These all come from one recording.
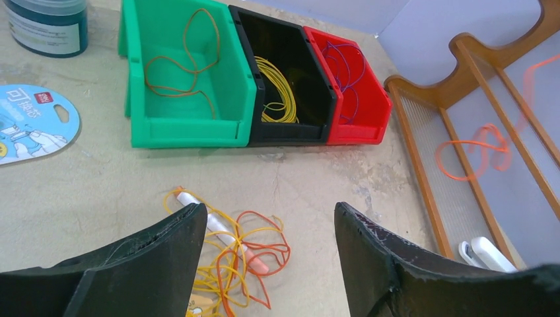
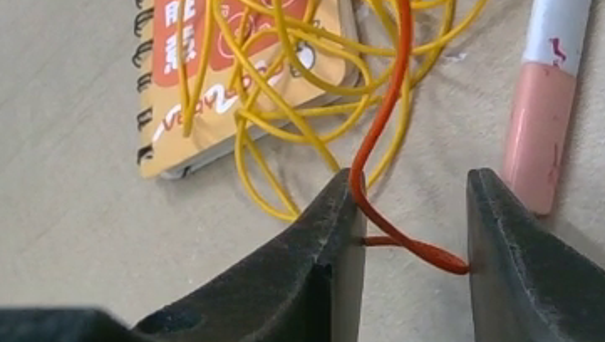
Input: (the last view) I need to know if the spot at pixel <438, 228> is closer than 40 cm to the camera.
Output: yep
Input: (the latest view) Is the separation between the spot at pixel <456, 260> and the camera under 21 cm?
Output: yep
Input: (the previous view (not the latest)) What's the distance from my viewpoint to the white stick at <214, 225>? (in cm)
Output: 28.2 cm
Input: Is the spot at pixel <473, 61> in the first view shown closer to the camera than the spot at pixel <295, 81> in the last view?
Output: nope
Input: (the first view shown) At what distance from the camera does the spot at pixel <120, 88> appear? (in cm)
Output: 31.4 cm
